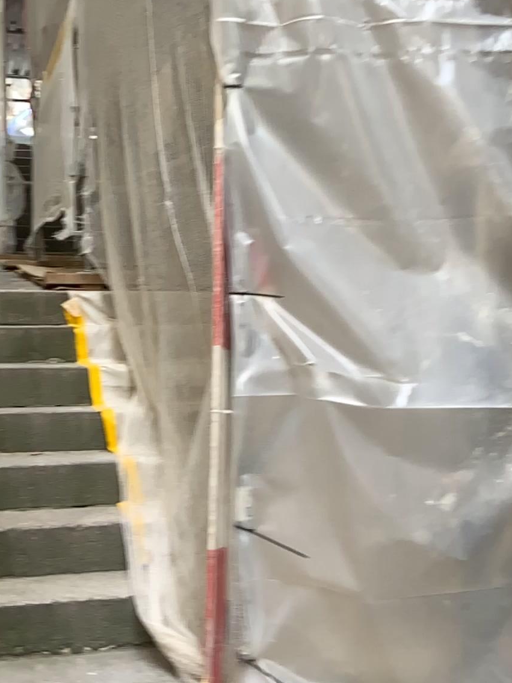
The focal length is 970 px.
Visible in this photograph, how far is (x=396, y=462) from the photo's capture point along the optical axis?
94.1 inches

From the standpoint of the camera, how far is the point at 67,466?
3.50 meters

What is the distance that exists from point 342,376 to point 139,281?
138cm

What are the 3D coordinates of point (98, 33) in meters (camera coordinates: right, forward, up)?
(-0.70, 4.31, 1.38)

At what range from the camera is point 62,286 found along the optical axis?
4767 mm

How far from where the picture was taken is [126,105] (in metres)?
3.75

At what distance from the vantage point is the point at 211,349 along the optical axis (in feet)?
8.41

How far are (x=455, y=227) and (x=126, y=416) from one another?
5.60 feet

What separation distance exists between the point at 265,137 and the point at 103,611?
1.47 m

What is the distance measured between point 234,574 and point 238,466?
0.27 metres

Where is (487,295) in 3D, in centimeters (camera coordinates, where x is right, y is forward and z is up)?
(59, 249, 12)

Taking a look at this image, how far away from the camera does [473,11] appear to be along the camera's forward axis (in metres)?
2.50

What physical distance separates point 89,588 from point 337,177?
4.77 ft

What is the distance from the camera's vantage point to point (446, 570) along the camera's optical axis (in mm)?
2369

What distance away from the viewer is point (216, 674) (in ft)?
7.47

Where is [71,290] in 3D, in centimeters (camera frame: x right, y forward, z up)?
(-90, 471, 25)

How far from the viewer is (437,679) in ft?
7.88

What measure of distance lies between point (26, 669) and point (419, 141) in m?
1.76
